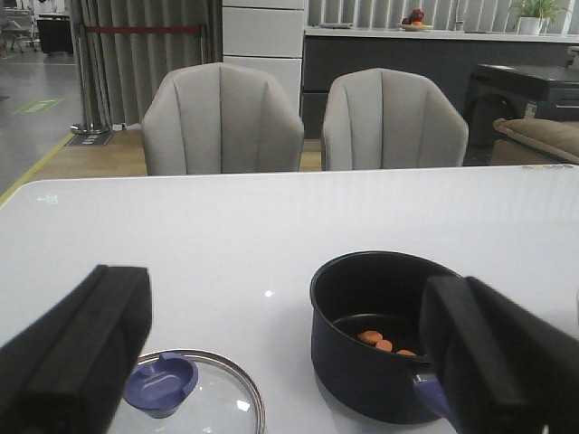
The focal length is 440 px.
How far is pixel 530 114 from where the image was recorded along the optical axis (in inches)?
74.05

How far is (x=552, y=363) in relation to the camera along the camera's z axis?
0.07 meters

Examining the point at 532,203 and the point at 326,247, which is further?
the point at 532,203

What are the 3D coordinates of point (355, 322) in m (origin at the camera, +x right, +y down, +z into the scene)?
(0.076, 0.146, 0.518)

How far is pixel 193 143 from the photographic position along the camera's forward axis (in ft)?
4.32

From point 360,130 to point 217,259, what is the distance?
2.873ft

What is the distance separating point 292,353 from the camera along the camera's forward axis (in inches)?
18.53

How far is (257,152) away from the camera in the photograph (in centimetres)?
136.2

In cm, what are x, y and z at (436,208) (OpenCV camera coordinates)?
(27.2, 2.1, 83.0)

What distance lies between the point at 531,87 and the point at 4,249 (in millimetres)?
1975

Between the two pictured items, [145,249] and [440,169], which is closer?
[145,249]

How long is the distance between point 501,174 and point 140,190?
788mm

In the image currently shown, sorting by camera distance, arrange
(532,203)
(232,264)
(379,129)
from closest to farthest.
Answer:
(232,264) → (532,203) → (379,129)

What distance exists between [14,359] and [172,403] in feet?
1.02

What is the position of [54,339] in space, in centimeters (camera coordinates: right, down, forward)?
(-4.0, 2.4, 7.6)

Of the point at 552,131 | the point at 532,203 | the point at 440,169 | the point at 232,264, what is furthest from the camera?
the point at 552,131

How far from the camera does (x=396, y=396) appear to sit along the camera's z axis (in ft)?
1.23

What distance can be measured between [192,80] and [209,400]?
3.485ft

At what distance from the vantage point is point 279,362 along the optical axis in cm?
45.8

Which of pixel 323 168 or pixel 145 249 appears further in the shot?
pixel 323 168

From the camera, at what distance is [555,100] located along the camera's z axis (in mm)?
1829

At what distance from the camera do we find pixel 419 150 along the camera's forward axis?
1.43m

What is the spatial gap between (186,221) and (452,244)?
43.4 cm
